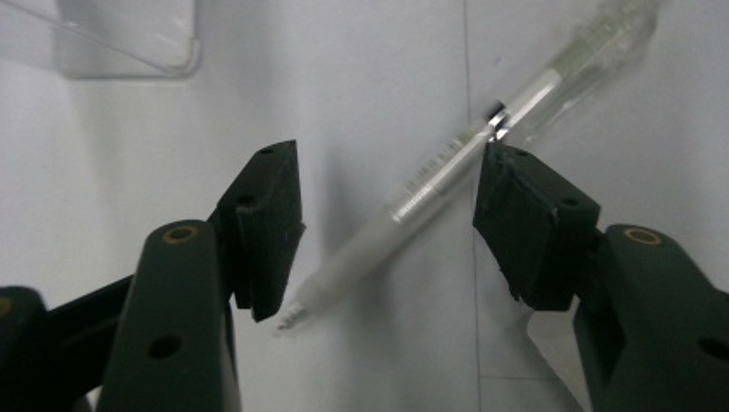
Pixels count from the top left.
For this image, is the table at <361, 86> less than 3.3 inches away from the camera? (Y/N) N
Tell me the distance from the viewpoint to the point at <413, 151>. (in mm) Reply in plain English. The camera is separated from the point at <413, 151> by 113 millimetres.
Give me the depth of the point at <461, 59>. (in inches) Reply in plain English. The point at <461, 59> has a depth from the camera of 4.3 inches.
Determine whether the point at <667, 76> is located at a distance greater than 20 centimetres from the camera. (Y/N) N
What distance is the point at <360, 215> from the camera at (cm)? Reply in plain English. The estimated depth of the point at <360, 215> from the camera is 11.8 centimetres.
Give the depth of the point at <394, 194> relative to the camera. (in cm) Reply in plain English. The camera is separated from the point at <394, 194> by 11.5 centimetres.
